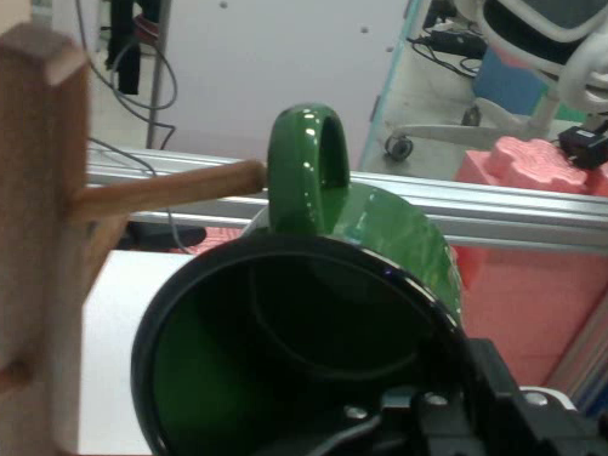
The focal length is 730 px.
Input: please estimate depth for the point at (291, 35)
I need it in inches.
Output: I'd estimate 39.2 inches.
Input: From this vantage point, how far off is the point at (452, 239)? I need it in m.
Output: Looks like 0.944 metres.
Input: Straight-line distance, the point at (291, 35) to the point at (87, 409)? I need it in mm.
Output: About 640 millimetres.
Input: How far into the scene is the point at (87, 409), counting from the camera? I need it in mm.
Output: Roughly 498 millimetres from the viewpoint.
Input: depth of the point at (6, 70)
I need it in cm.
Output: Somewhere near 18.3 centimetres.
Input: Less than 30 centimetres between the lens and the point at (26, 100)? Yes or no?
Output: Yes.
